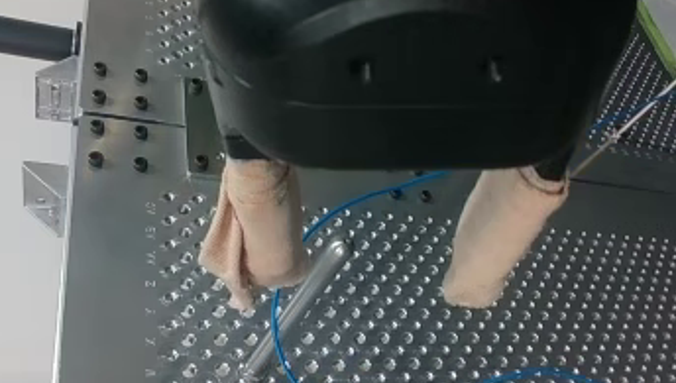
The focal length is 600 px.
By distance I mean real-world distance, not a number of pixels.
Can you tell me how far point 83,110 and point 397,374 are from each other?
11.77 inches

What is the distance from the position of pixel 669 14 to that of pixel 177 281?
3.290 ft

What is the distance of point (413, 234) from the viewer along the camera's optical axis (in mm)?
503

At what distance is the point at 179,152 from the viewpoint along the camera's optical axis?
1.510 feet

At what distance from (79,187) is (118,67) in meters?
0.12

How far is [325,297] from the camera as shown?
1.418ft

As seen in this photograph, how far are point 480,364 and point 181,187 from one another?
0.26 metres

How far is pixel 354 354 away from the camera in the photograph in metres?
0.41

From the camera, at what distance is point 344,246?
0.26 m

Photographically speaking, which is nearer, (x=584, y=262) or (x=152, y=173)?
(x=152, y=173)

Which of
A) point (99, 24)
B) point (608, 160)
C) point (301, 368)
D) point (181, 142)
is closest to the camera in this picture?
point (301, 368)

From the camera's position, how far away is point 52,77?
1.571 feet

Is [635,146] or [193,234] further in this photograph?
[635,146]

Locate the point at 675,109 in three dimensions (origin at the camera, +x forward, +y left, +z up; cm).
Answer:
(82.8, -46.6, 11.4)

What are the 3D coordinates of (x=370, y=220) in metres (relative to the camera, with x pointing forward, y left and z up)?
(0.493, -0.027, -0.024)

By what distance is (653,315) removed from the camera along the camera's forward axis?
560 mm

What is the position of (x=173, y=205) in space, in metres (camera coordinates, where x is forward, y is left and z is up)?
(0.430, 0.117, -0.010)

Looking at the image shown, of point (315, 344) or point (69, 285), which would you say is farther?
point (315, 344)

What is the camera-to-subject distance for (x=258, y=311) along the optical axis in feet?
1.33

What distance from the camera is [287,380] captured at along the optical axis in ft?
1.26

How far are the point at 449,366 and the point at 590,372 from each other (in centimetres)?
13.8

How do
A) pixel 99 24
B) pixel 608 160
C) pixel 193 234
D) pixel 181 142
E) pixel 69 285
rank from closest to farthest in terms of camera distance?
pixel 69 285
pixel 193 234
pixel 181 142
pixel 99 24
pixel 608 160

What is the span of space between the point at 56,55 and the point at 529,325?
461mm
